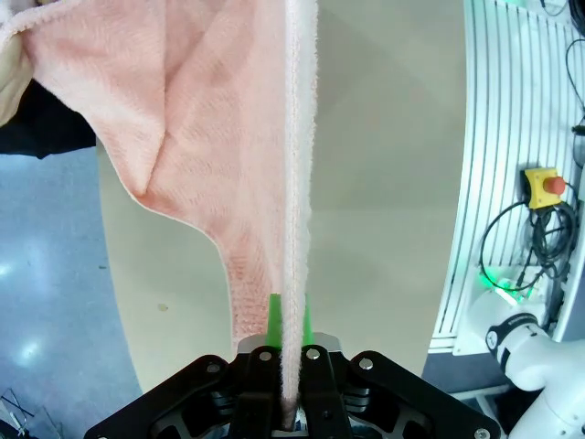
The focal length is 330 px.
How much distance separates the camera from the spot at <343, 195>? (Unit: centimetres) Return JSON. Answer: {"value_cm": 49.0}
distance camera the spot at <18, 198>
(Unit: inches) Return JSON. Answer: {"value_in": 57.5}
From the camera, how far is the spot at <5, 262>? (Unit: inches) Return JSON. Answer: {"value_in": 62.6}
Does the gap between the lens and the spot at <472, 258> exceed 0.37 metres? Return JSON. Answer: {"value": true}
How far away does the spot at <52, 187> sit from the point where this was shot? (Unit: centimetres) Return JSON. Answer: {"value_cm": 143.1}
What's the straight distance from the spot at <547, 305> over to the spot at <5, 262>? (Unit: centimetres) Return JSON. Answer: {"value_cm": 270.4}
